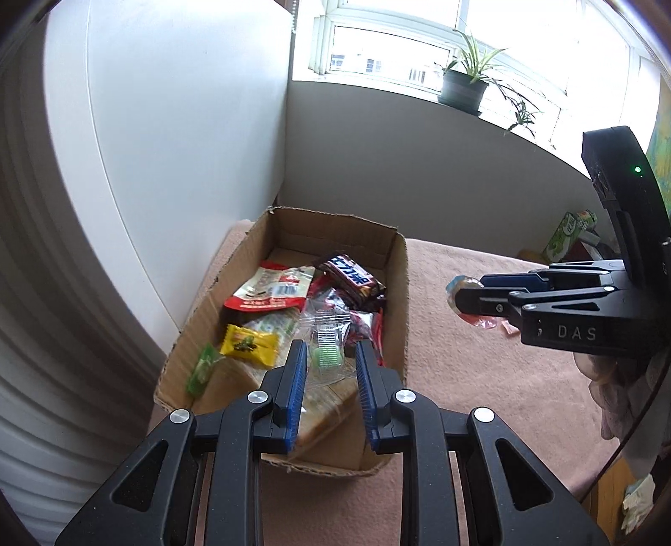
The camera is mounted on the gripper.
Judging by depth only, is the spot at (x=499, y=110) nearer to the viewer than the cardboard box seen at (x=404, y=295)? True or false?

False

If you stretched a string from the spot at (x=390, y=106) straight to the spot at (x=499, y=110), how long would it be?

43.8 inches

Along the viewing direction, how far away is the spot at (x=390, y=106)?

22.8 inches

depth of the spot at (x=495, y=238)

33.6 inches

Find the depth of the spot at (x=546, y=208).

28.9 inches

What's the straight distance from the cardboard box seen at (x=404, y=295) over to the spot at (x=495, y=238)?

33.4 inches

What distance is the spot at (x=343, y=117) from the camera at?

24.0 inches

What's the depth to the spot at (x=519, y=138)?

22.8 inches

